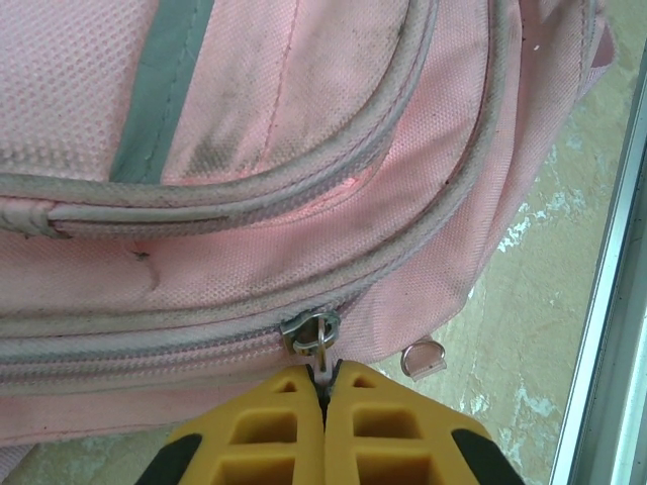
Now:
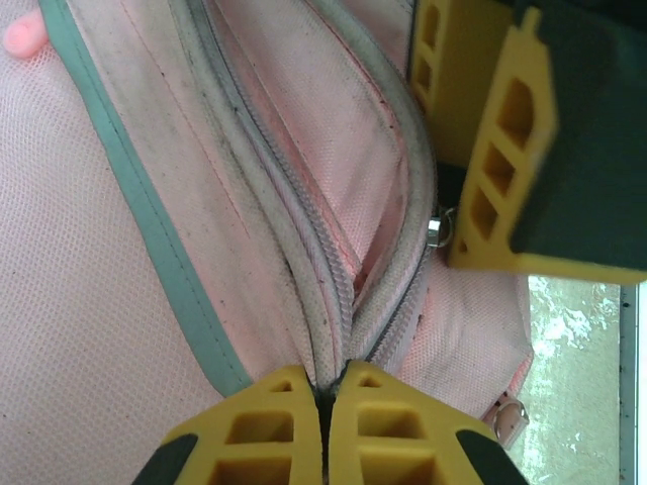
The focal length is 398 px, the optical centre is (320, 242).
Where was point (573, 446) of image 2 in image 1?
[551, 302]
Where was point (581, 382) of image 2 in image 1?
[568, 251]
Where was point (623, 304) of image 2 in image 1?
[613, 192]
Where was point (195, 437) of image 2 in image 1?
on the gripper
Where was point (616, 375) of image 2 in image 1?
[596, 249]
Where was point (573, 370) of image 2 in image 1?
[564, 240]
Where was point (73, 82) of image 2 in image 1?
out of view
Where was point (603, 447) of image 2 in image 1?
[574, 306]
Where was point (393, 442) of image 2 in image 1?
on the gripper
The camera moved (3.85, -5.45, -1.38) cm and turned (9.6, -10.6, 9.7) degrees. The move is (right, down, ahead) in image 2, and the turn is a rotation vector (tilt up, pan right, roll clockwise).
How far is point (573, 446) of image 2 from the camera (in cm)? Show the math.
Match in image 1: (551, 302)
Lens distortion: small
Corrected for the turn = (551, 302) rotated by (-9.6, 10.6, -9.7) degrees = (688, 332)
Disparity in x = 688 − 573 = 115 px
Pixels from centre = 688 − 320 = 368 px
Depth = (focal length × move right − pixels from centre × move ahead) ÷ disparity = (398 × 3.85 − 368 × (-1.38)) ÷ 115 = (1532.3 − (-507.84)) ÷ 115 = 2040.14 ÷ 115 = 17.7 cm
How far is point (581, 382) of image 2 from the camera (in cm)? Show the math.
Match in image 1: (568, 251)
Lens distortion: small
Corrected for the turn = (568, 251) rotated by (-9.6, 10.6, -9.7) degrees = (692, 269)
Disparity in y = 269 − 382 = -113 px
Pixels from centre = 269 − 242 = 27 px
Depth = (focal length × move down − pixels from centre × move ahead) ÷ disparity = (398 × (-5.45) − 27 × (-1.38)) ÷ (-113) = (-2169.1 − (-37.26)) ÷ (-113) = -2131.84 ÷ (-113) = 18.9 cm
